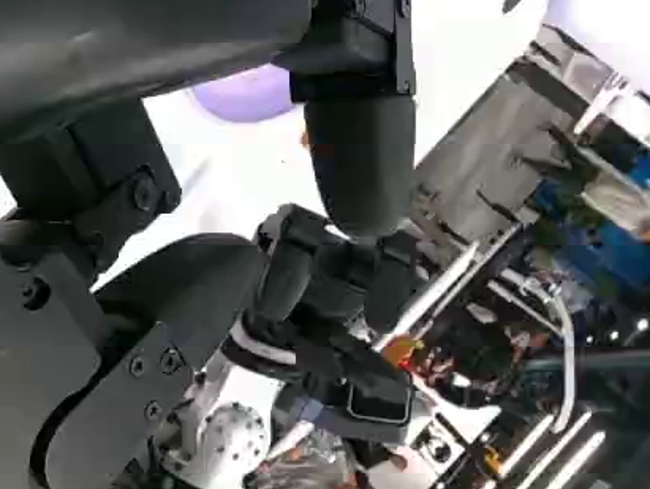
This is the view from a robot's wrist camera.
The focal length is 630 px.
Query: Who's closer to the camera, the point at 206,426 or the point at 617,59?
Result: point at 206,426
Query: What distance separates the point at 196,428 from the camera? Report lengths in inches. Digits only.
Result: 16.7
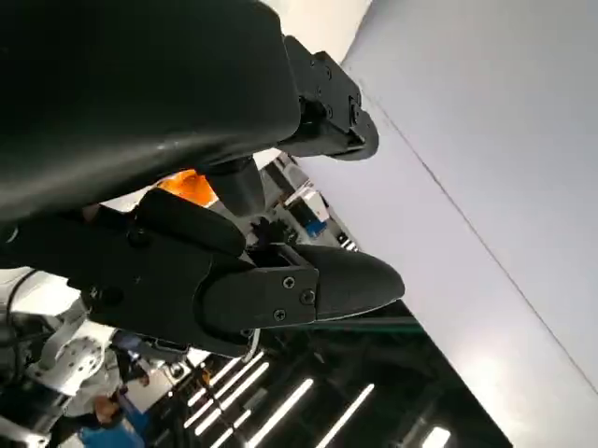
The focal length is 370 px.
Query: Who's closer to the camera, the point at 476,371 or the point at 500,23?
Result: point at 500,23
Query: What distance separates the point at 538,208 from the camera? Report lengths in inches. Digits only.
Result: 20.9
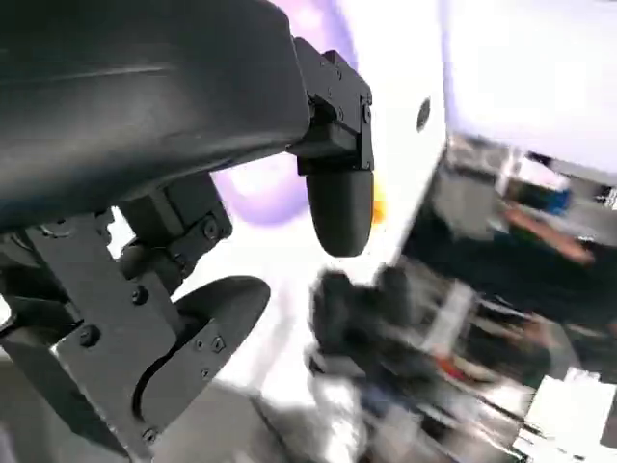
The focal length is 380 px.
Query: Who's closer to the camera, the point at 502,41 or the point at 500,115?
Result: point at 502,41
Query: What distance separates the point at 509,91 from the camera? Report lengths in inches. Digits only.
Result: 25.3
